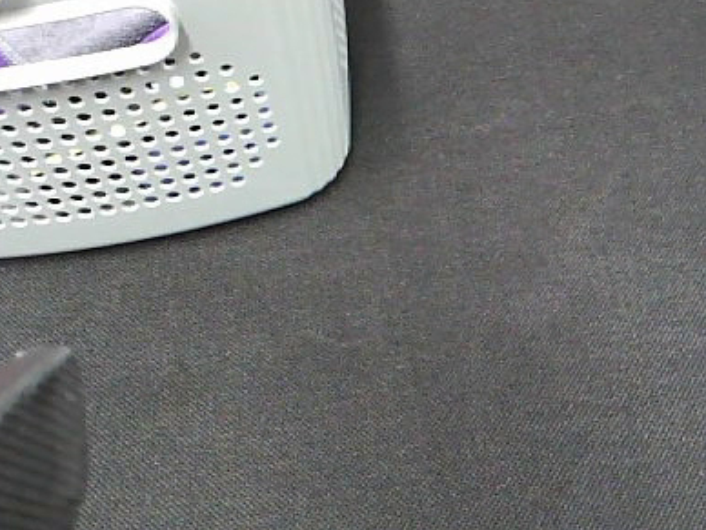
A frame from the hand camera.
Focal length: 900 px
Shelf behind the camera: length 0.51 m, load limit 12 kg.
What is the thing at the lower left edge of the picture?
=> Part of a gripper finger
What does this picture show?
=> A light grey plastic basket with rows of small holes sits on a dark woven surface, with part of a dark gripper finger at the lower left.
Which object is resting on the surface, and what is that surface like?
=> A light grey basket is on a dark, woven-looking surface.
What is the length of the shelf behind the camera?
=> 0.51 m
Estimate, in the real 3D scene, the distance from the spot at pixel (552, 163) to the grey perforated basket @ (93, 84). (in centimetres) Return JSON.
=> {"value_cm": 21.8}
